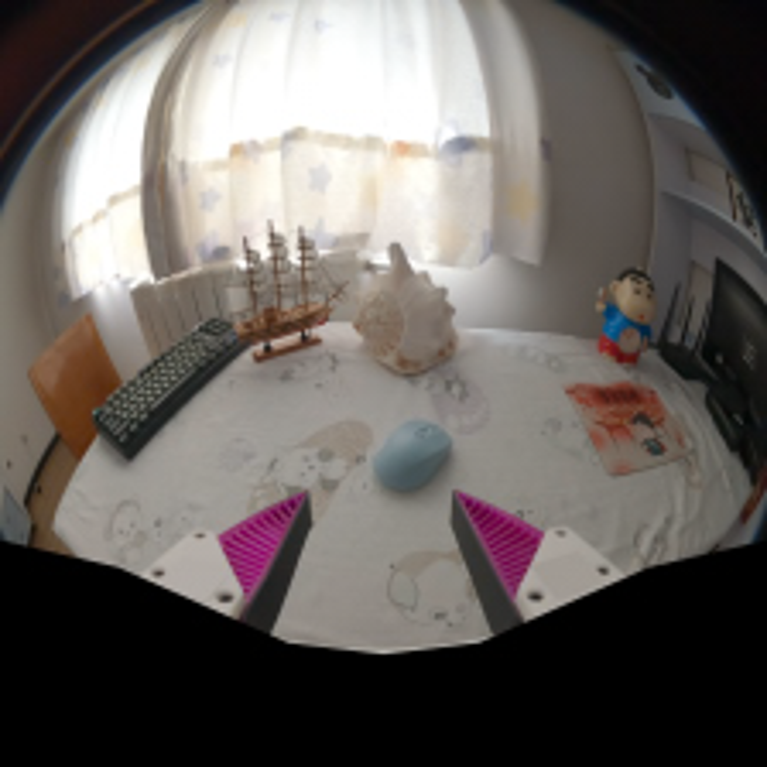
Question: Measuring horizontal pixel position from the image's left edge, is the grey-blue computer mouse farther from that edge than the cartoon boy figurine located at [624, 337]?
Answer: no

Question: If the gripper drifted off the grey-blue computer mouse and ended up over the cartoon boy figurine, which way did it drift, left or right?
Answer: right

Question: In a depth visualization where nearer surfaces are drawn brighter, which would appear brighter, the cartoon boy figurine or the grey-blue computer mouse?
Answer: the grey-blue computer mouse

